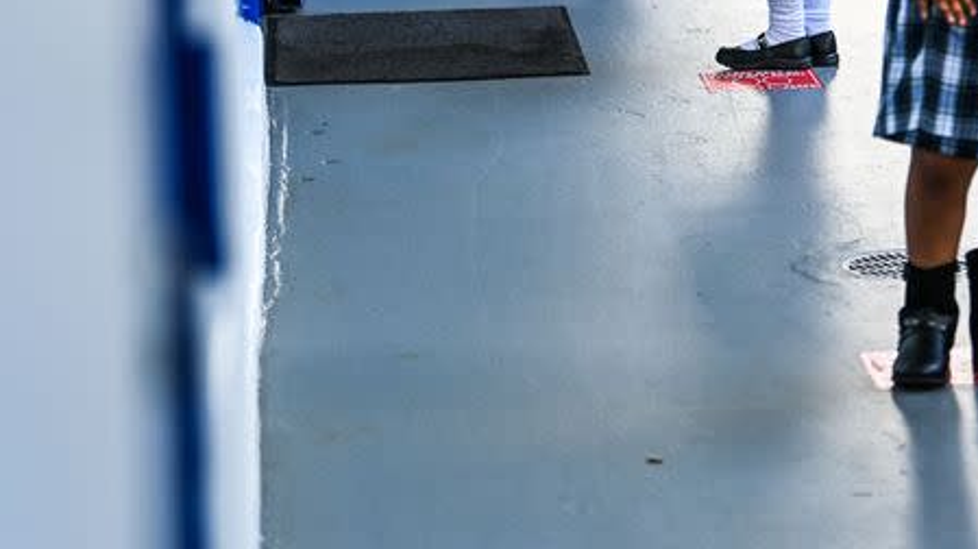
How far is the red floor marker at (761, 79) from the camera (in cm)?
1217.0
